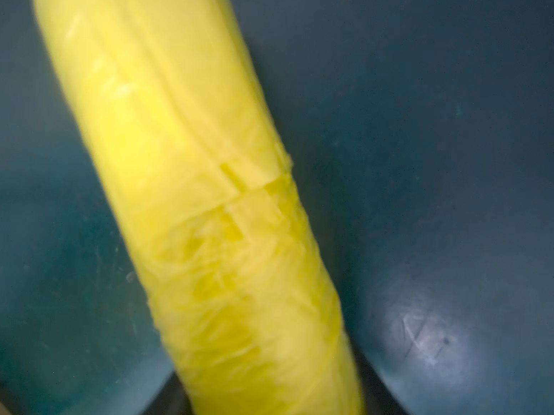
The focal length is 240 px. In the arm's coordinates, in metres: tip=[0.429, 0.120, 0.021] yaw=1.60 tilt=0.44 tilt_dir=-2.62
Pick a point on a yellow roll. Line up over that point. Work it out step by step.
Yellow roll: at (151, 60)
Going straight down, the gripper lands at: (272, 326)
Gap right in the picture ≈ -0.018 m
Gap up in the picture ≈ 0.084 m
Picture right, in the arm's axes = (cos(yaw), sin(yaw)) = (cos(1.60), sin(1.60)) = (-0.029, 1.000)
Picture up, in the arm's axes = (-sin(yaw), cos(yaw)) = (-1.000, -0.029)
Move = gap right * picture right + gap up * picture up = -0.018 * (-0.029, 1.000) + 0.084 * (-1.000, -0.029) = (-0.083, -0.020) m
New position = tip + move = (0.429, 0.120) + (-0.083, -0.020) = (0.346, 0.100) m
Distance to move = sqrt((-0.083)^2 + (-0.020)^2) = 0.085 m
Lined up before moving (within 0.02 m)? 0.085 >= 0.02, so no
